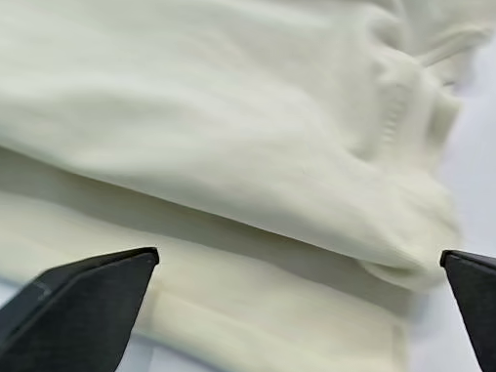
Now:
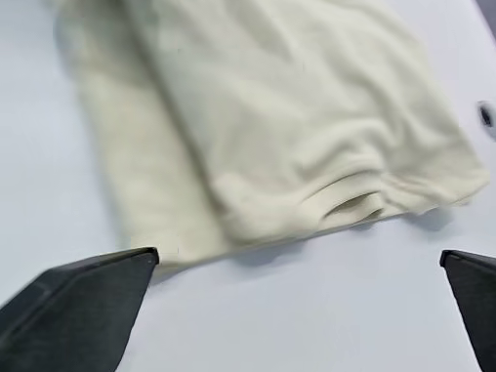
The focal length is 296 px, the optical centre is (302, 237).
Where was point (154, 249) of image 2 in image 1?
on the gripper
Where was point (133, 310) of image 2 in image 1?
on the gripper
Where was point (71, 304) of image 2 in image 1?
on the gripper
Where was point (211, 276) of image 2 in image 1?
hidden
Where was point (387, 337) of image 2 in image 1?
[445, 360]
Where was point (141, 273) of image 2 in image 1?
on the gripper
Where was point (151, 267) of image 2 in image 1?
on the gripper
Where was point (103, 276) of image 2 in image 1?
on the gripper
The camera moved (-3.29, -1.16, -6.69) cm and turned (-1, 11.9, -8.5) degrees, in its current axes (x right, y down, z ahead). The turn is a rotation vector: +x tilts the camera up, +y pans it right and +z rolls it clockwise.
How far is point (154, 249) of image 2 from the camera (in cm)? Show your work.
Match in image 1: it moves with the camera, so can't triangulate
Depth by eye ≈ 9.8 cm
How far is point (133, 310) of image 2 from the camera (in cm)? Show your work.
Match in image 1: it moves with the camera, so can't triangulate
Depth by eye ≈ 8.7 cm
